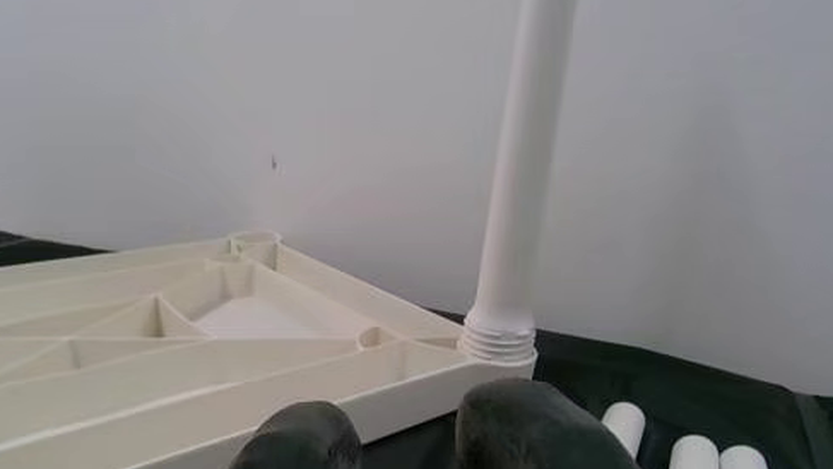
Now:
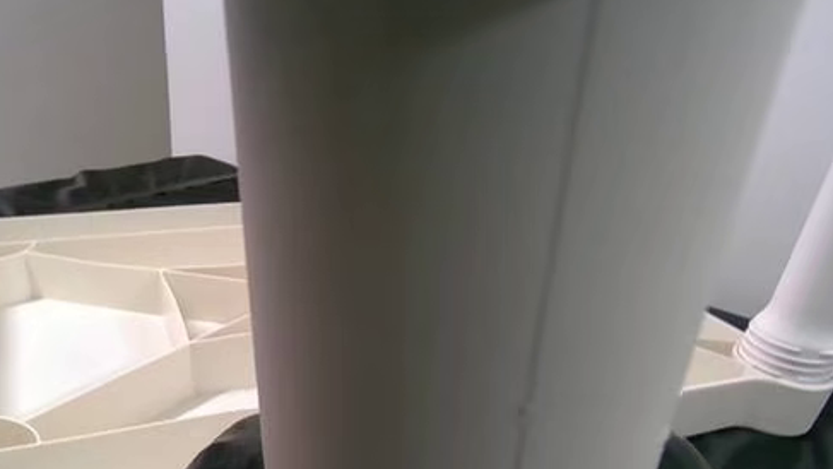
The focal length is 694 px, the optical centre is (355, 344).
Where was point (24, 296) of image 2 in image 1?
out of view
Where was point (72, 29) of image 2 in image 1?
out of view
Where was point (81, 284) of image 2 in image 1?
out of view
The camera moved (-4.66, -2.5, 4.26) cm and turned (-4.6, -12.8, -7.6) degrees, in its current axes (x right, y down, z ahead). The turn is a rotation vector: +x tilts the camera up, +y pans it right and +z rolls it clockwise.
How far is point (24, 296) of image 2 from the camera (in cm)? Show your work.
Same point in image 1: out of view, so can't triangulate
Depth by eye ≈ 46.9 cm
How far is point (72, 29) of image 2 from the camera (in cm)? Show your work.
Same point in image 1: out of view, so can't triangulate
Depth by eye ≈ 83.8 cm
